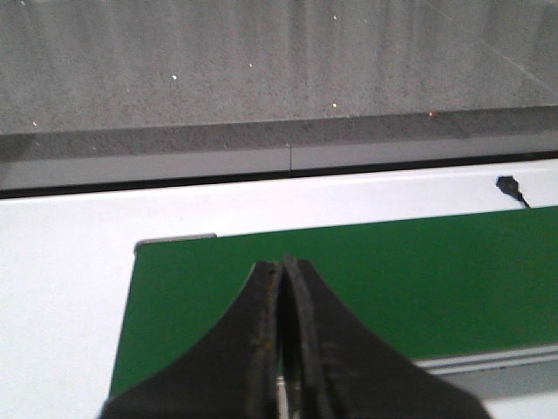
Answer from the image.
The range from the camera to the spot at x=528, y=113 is 584 millimeters.
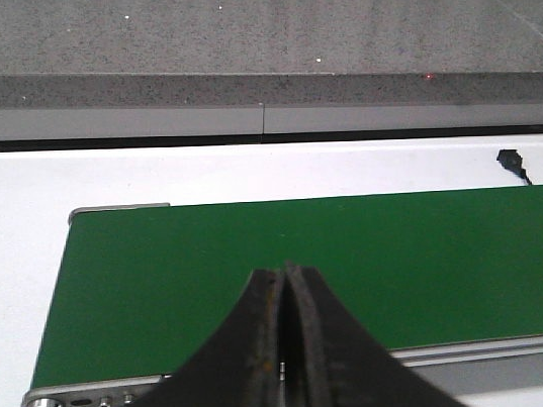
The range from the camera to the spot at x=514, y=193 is 445 millimeters.
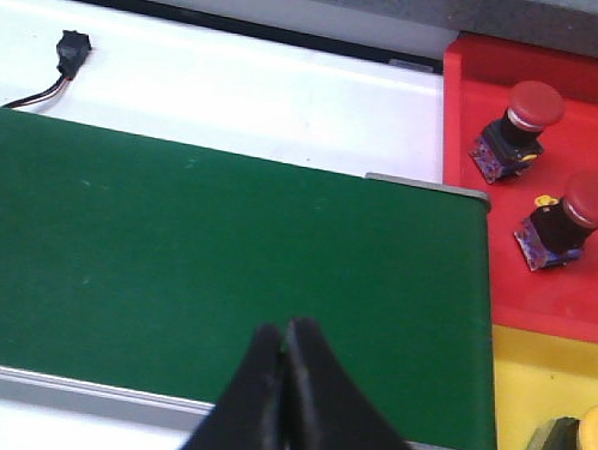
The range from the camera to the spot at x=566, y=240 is 389 millimeters.
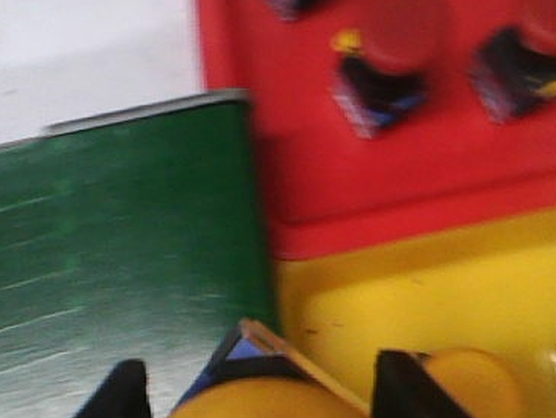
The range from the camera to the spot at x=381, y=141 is 357 millimeters.
